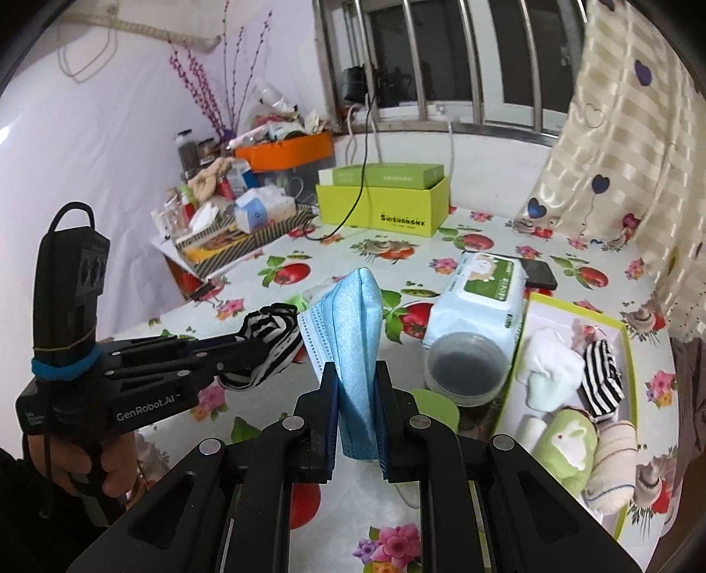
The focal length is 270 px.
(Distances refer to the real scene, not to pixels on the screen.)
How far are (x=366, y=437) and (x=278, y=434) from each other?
0.045 m

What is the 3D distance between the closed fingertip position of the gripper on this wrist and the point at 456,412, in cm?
9.0

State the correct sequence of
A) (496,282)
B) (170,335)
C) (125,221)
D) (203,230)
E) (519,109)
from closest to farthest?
(496,282) → (170,335) → (519,109) → (203,230) → (125,221)

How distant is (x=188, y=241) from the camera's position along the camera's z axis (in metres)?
0.644

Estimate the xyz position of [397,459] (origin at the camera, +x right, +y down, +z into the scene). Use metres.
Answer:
(0.012, 0.042, 0.063)

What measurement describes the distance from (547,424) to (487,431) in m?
0.056

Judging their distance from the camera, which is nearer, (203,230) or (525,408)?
(525,408)

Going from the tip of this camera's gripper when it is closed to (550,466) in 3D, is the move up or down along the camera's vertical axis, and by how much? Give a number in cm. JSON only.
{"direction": "down", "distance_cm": 7.6}

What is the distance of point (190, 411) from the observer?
0.253m

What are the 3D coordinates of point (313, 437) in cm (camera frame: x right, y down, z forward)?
(-1.1, 4.0, 7.1)

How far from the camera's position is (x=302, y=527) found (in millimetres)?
156

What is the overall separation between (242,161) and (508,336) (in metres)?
0.813

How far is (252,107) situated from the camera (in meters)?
0.624

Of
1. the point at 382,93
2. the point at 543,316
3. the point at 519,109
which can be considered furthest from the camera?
the point at 382,93

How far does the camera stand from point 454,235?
505mm

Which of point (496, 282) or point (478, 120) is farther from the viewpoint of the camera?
point (478, 120)

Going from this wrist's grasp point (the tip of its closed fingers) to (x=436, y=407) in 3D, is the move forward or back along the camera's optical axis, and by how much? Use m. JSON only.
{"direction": "forward", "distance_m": 0.043}

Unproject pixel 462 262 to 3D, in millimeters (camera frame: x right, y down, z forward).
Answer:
(133, -45, 309)

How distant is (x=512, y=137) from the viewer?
432mm

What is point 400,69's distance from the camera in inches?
21.05

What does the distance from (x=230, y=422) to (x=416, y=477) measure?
9.62 inches

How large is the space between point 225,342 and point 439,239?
0.436 m

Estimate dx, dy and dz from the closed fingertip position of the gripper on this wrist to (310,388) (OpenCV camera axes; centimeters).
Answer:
(-4.4, 5.6, 14.1)

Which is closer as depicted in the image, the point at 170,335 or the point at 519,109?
the point at 170,335

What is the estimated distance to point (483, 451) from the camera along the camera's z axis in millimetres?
62

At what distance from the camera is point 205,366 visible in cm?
13.7

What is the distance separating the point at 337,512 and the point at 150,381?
0.550 feet
